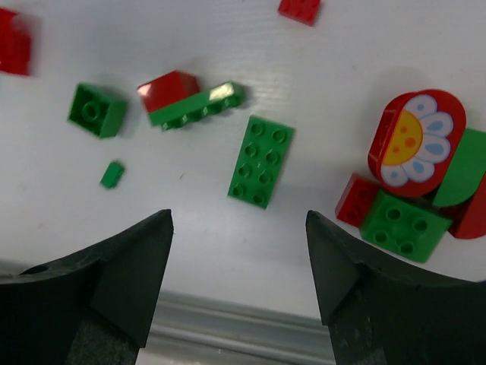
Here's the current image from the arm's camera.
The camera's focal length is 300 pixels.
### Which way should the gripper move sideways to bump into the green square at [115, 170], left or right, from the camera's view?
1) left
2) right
1) left

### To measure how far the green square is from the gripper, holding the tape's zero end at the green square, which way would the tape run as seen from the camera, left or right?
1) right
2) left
1) right

